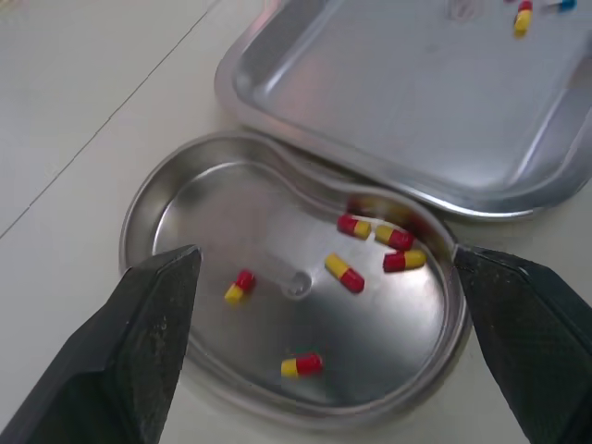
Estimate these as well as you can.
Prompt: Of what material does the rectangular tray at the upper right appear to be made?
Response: Shiny metal, possibly stainless steel

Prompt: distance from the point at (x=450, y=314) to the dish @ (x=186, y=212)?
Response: 0.147 m.

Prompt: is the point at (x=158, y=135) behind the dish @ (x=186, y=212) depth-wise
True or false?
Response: True.

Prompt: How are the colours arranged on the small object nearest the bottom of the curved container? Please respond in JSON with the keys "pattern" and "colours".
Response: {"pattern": "two-tone, one colour on each half", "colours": ["red", "yellow"]}

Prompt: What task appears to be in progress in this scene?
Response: Picking up or sorting capsules

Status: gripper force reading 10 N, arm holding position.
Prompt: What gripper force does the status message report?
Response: The status message reports a gripper force of 10 N.

